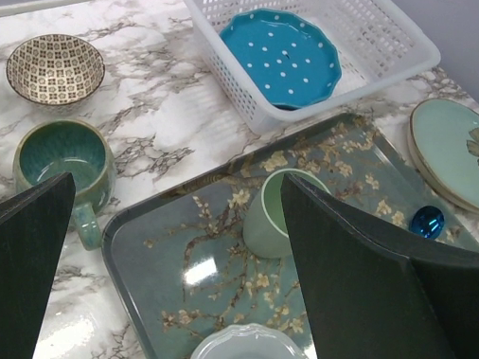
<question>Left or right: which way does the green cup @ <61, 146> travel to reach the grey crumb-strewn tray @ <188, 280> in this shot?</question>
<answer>Right</answer>
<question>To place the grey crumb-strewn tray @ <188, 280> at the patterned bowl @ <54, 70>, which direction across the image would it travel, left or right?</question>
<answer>Left</answer>
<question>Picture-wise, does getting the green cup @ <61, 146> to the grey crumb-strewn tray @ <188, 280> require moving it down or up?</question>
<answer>Down</answer>
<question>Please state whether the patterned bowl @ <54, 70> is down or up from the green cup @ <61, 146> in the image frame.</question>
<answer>Up</answer>
